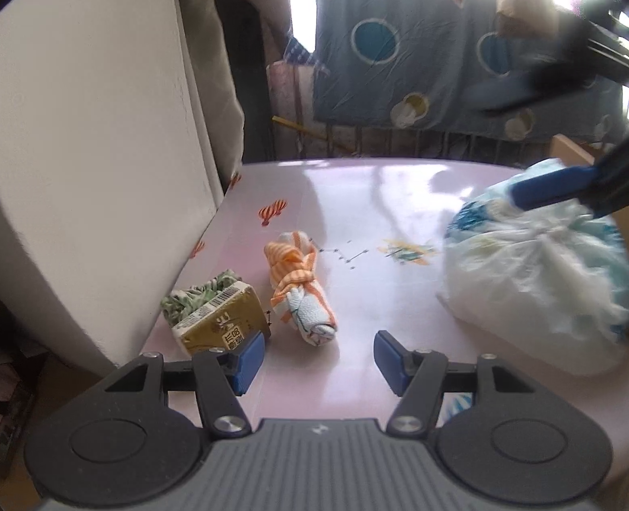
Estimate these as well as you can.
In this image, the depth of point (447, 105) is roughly 121 cm.
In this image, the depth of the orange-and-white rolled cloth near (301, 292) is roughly 26 cm.
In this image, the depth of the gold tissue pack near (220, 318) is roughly 22 cm.
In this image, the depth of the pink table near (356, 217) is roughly 40 cm.
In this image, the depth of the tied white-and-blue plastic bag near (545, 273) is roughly 19 cm.
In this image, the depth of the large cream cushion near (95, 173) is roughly 21 cm.
